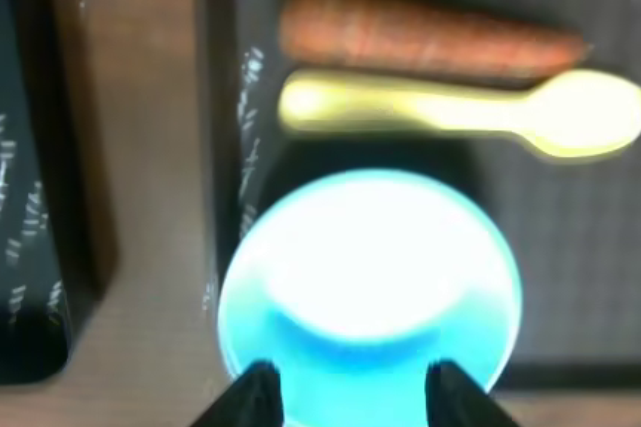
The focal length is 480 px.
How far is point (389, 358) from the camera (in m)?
0.234
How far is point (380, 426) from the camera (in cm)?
20.6
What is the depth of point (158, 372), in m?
0.250
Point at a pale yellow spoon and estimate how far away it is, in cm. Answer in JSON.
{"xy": [577, 117], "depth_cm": 21.1}
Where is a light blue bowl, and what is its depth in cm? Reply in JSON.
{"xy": [350, 371], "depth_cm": 23.1}
